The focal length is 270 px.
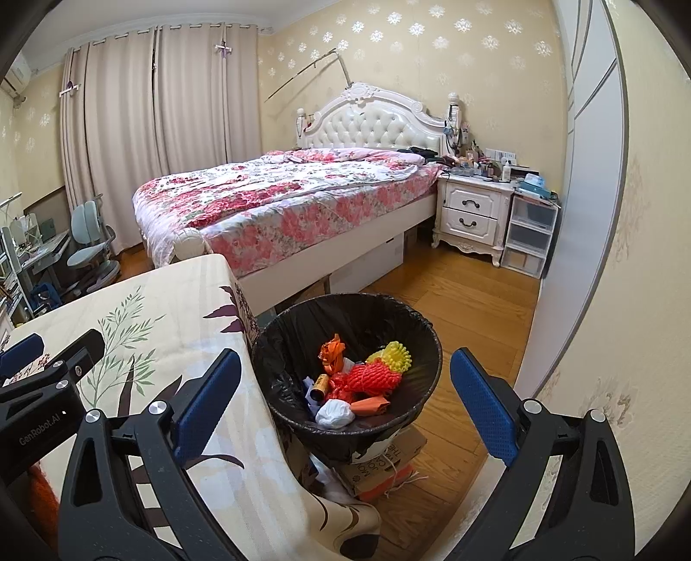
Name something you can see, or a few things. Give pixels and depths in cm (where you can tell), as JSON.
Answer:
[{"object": "cardboard box", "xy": [380, 468], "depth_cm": 42.8}, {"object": "orange wrapper", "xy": [331, 348], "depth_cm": 43.4}, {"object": "black-lined trash bin", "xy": [376, 309], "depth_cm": 46.9}, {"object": "yellow net", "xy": [395, 355]}, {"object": "nightstand", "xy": [473, 216], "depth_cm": 161.5}, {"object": "small tube", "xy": [318, 384], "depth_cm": 40.1}]

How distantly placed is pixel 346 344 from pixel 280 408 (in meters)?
0.20

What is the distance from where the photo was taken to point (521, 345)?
1029 mm

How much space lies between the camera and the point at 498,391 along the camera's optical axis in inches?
2.92

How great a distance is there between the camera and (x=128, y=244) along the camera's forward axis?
2184mm

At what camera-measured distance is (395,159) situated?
5.039ft

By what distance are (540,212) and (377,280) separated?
3.854 ft

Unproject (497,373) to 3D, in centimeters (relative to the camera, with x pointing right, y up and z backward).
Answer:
(61.7, -38.7, -91.6)

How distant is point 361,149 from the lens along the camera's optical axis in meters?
1.78

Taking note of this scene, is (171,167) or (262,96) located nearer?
(171,167)

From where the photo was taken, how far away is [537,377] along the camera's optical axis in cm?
50.4

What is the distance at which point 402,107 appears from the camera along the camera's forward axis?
6.337ft

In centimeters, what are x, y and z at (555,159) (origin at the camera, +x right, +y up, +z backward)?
(153.6, 88.3, -136.5)

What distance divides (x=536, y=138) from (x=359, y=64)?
1771mm

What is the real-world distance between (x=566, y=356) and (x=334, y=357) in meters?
0.42

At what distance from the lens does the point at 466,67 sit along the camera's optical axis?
1464 mm

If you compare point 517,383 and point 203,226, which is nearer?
point 203,226

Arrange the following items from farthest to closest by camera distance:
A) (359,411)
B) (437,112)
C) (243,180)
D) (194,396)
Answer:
1. (437,112)
2. (243,180)
3. (359,411)
4. (194,396)
